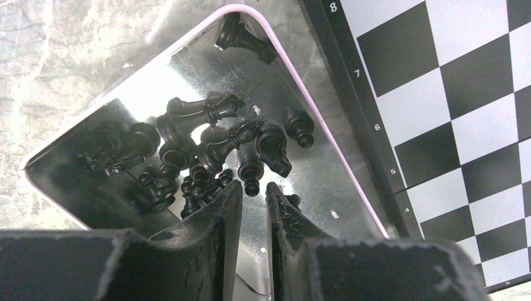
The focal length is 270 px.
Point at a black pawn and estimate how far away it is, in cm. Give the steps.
Pixel: (297, 123)
Endpoints: (299, 111), (299, 145)
Size in pixels = 145 - 111 = 34 px
Real size: about 1.9 cm
Depth = focal length * real size / size in pixels = 270 * 1.9 / 34 = 15.1 cm
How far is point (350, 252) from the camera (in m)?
0.03
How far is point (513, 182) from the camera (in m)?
0.16
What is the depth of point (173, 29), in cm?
13.1
